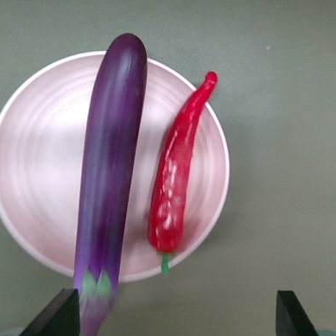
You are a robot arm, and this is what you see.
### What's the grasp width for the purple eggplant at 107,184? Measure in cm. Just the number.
3.7

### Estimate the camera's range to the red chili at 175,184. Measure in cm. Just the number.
27.9

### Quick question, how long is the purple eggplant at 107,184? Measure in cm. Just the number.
24.5

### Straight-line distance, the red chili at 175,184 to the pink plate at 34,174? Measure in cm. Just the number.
12.3

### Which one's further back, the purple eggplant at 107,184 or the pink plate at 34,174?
pink plate

